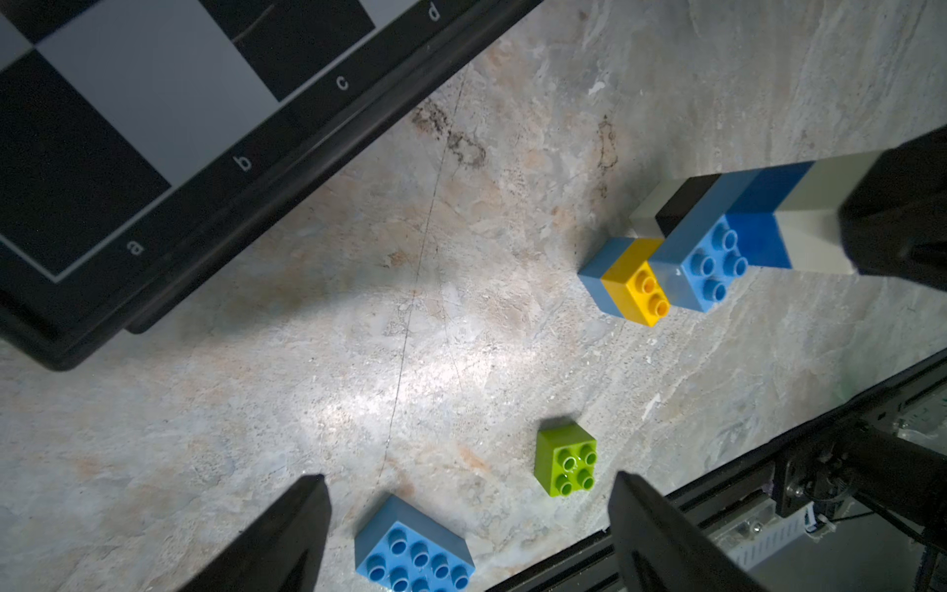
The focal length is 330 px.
What's the along-axis gap between the gripper tips and the lime-green square brick near <567, 455>?
A: 0.076 m B: 0.029 m C: 0.047 m D: 0.018 m
A
Up or down relative to the camera picture to get the arm pointing at the printed yellow brick near <629, 282>?
A: down B: up
B
Where does the lime-green square brick near <567, 455> sit, left or right, with respect to the gripper?
A: right B: left
A
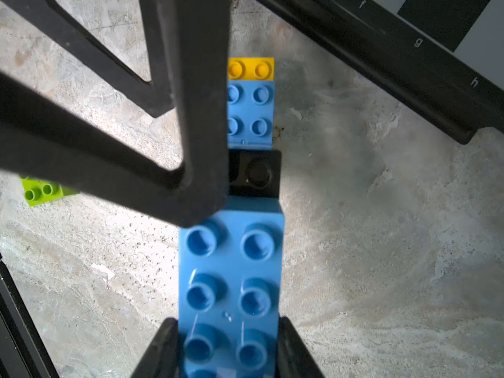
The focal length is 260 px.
What's the along-axis gap between the gripper tips and the lime-green lego brick near <41, 192>?
A: 0.237 m B: 0.122 m
B
Up or down relative to the camera picture to get the arm pointing at the blue brick near <228, 248>?
A: up B: down
A
Where does the lime-green lego brick near <41, 192> sit, left or right, with respect to the gripper?
A: right B: left
B
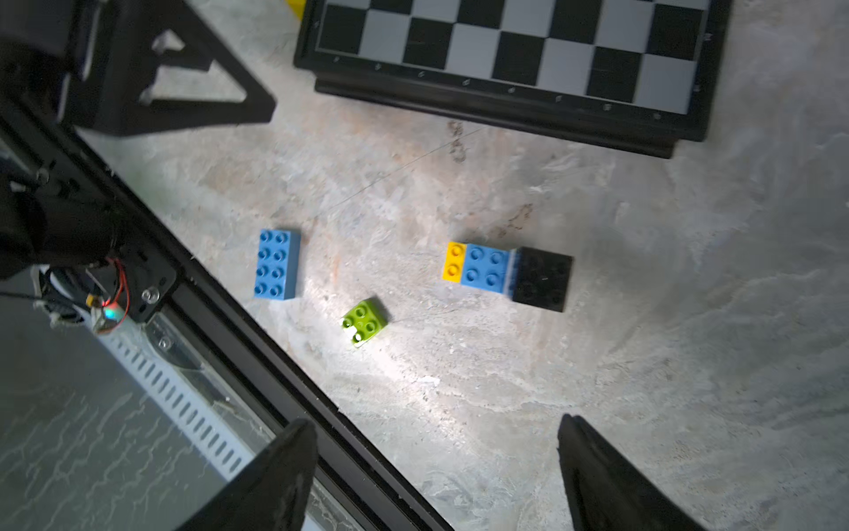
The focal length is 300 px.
What's the along-axis gap between the gripper tips and the lime-green brick near <364, 321>?
A: 0.172 m B: 0.273 m
A
Where does the blue two-by-four brick near <278, 253> sit, left or right, with respect to the gripper?
A: left B: right
A
